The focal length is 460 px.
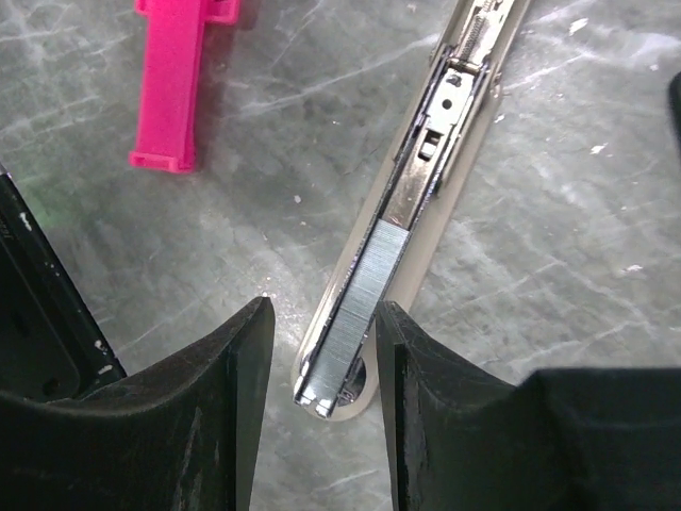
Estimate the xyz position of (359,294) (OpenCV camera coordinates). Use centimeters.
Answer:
(0.7, 1.5, 18.0)

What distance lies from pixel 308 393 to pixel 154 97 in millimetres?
141

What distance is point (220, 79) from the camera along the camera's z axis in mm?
209

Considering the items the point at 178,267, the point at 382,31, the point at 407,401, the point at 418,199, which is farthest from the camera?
the point at 178,267

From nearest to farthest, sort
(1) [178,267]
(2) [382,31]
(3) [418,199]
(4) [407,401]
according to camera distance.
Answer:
1. (4) [407,401]
2. (3) [418,199]
3. (2) [382,31]
4. (1) [178,267]

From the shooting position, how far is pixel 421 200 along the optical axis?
172 mm

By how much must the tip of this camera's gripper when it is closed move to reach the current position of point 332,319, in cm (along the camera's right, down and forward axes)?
(0.2, 0.7, 3.2)

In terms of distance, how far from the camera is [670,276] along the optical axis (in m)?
0.169

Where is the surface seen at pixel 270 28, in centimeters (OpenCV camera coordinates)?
(-3.1, -10.1, 20.4)

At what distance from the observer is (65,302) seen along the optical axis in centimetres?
22.6

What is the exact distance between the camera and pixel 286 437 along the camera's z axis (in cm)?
20.3

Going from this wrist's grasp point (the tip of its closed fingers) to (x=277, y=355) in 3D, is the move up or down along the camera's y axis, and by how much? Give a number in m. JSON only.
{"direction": "down", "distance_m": 0.026}

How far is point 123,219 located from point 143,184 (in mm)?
20

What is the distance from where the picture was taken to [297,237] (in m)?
0.202

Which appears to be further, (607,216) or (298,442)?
(298,442)

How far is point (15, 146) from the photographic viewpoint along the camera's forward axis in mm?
235

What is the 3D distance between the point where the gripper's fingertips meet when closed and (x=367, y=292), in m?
0.034

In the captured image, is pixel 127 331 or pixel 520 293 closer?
pixel 520 293

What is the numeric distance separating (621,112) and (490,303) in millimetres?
88

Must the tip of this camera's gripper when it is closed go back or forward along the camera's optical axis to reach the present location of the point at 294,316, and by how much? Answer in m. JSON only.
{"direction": "forward", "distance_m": 0.053}

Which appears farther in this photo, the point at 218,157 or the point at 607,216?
the point at 218,157

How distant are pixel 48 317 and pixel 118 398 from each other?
0.590ft

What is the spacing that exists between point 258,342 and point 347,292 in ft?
0.204

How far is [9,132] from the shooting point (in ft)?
0.775

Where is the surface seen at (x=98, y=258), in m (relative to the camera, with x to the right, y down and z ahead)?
(-0.118, 0.001, 0.224)

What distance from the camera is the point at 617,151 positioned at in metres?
0.173
